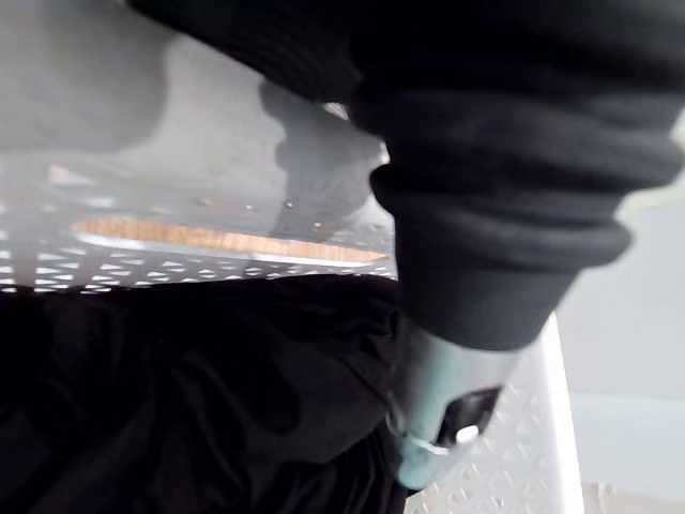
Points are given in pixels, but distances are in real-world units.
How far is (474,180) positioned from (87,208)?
0.211ft

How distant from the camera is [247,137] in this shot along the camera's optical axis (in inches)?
2.27

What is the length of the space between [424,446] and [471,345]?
0.099ft

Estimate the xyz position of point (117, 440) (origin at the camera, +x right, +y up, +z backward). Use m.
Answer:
(-0.078, -0.058, -0.109)

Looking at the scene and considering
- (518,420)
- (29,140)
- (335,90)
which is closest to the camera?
(29,140)

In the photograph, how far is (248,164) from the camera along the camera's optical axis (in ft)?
0.204

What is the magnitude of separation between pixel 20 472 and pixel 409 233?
0.420 feet

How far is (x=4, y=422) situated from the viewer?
0.081 m

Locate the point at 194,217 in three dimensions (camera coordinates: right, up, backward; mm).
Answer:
(-34, 11, -70)

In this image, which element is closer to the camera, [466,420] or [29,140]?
[29,140]

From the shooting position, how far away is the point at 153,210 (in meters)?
0.062

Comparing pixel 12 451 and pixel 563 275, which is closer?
pixel 563 275

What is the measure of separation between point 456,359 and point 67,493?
128 mm

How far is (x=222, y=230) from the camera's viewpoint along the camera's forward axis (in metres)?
0.080

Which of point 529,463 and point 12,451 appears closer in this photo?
point 12,451

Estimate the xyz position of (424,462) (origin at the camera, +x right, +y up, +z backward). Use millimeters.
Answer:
(18, -49, -82)

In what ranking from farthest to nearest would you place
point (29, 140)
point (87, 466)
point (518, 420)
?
point (518, 420) > point (87, 466) > point (29, 140)

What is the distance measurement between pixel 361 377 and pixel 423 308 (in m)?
0.088

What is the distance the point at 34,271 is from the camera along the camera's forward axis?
0.229 feet

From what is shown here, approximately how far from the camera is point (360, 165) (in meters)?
0.081

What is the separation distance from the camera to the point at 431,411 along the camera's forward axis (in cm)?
8.2

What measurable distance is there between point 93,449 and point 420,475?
0.338 feet

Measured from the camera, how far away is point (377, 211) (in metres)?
0.098
